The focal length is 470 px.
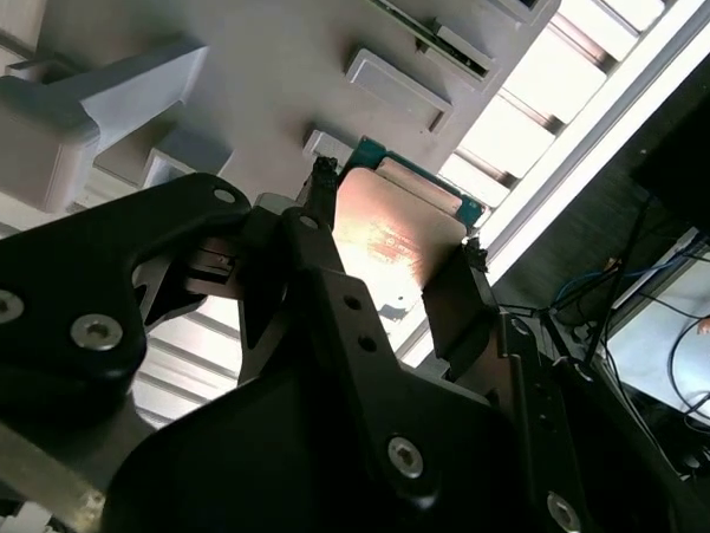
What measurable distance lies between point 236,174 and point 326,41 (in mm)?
91

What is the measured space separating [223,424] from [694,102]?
4.411ft

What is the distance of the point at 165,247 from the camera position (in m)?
0.09

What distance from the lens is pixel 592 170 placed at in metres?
0.28

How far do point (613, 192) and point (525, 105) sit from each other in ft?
3.60

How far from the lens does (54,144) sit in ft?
0.41

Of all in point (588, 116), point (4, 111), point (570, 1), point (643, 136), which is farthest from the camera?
point (643, 136)

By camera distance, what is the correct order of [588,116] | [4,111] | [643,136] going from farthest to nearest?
[643,136] > [588,116] > [4,111]

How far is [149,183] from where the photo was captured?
240 millimetres

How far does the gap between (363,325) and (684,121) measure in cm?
130.9

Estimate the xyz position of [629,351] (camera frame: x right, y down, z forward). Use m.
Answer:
(0.761, 0.236, 1.293)

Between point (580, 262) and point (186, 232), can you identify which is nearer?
point (186, 232)

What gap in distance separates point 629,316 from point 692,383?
1.203 ft

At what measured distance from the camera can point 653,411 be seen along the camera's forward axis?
5.011ft

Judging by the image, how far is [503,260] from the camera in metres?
0.31

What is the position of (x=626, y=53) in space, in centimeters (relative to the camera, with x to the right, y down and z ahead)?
(14.5, -11.3, 24.6)

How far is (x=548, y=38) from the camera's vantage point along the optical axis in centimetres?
24.1

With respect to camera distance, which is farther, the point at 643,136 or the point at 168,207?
the point at 643,136

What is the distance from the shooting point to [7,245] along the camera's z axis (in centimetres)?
6.9

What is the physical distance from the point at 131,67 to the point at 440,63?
13.6 centimetres

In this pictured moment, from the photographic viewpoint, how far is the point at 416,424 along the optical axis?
0.225 ft

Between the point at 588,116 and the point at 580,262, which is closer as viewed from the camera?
the point at 588,116

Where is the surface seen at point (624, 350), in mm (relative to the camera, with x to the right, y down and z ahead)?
(746, 233, 1290)
